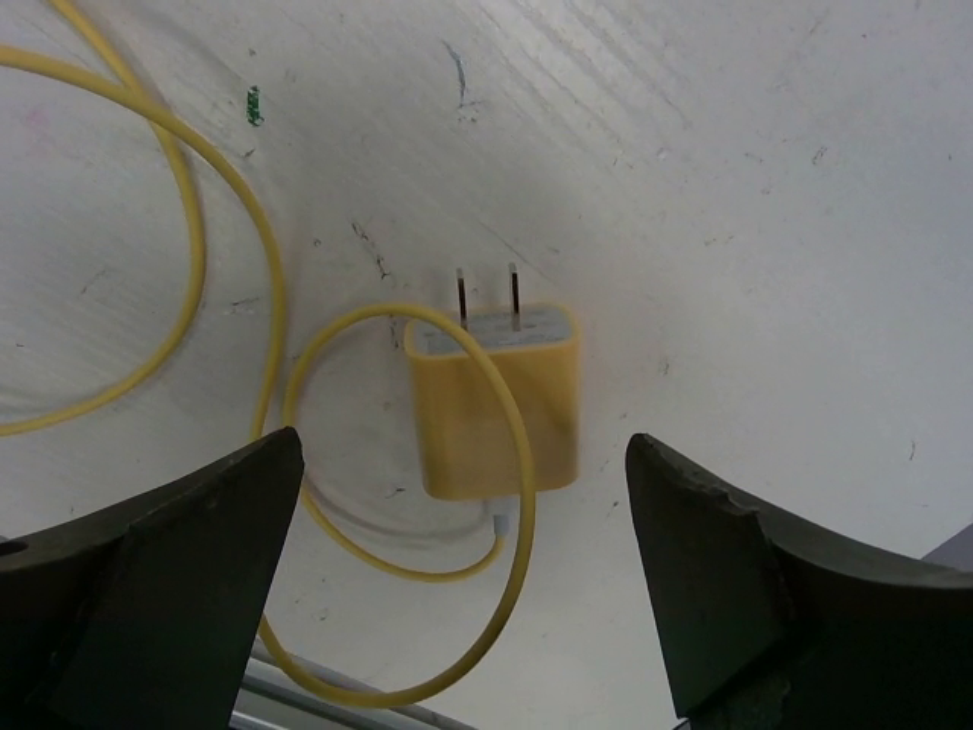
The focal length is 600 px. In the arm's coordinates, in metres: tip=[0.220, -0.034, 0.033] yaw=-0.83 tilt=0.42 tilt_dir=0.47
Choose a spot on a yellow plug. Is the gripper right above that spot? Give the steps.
Yellow plug: pixel (494, 403)
Where the gripper would land: (461, 440)
Offset right in the image ≈ 0.008 m
Offset up in the image ≈ 0.013 m
Image right, in the arm's axes = (cos(yaw), sin(yaw)) = (cos(-0.83), sin(-0.83)) = (0.675, -0.738)
Image up, in the arm's axes = (-sin(yaw), cos(yaw)) = (0.738, 0.675)
Move = offset right * image right + offset up * image up = 0.008 * (0.675, -0.738) + 0.013 * (0.738, 0.675) = (0.015, 0.003) m
New position = tip + move = (0.220, -0.034) + (0.015, 0.003) = (0.235, -0.031) m
Length of the move = sqrt(0.015^2 + 0.003^2) = 0.015 m
Lined up (within 0.02 m)? 0.015 < 0.02, so yes
